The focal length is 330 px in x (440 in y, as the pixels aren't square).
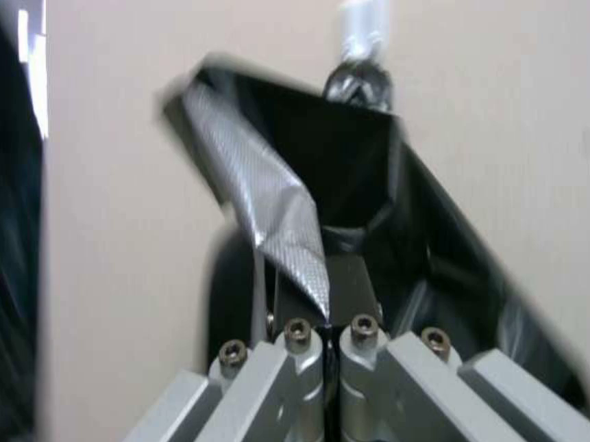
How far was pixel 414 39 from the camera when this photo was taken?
24.1 centimetres

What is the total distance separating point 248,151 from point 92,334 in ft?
1.530

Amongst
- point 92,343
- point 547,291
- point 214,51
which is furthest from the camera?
point 92,343

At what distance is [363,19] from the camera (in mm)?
257

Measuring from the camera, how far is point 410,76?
244mm

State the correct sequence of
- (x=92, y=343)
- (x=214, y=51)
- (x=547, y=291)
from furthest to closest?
(x=92, y=343)
(x=214, y=51)
(x=547, y=291)

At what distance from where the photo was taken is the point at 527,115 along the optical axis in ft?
0.689

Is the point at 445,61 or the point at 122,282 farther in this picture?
the point at 122,282

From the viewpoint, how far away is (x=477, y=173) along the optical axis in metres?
0.226

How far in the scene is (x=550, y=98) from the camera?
0.204 m

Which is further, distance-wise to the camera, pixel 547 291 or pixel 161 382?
pixel 161 382

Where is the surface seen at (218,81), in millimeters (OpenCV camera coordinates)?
(-35, -48, 149)

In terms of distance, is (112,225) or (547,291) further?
(112,225)

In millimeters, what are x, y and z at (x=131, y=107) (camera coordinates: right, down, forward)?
(-206, -107, 410)

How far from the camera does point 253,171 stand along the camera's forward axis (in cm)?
13.9

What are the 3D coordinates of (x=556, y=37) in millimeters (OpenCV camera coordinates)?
(159, -84, 201)

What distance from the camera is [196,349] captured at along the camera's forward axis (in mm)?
376

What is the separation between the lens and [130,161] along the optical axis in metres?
0.417

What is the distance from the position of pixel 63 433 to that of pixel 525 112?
706 millimetres

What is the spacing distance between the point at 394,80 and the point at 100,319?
46.1 centimetres

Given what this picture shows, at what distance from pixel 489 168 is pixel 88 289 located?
1.705ft

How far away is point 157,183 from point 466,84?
13.04 inches

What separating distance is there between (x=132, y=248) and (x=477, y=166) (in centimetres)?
39.3
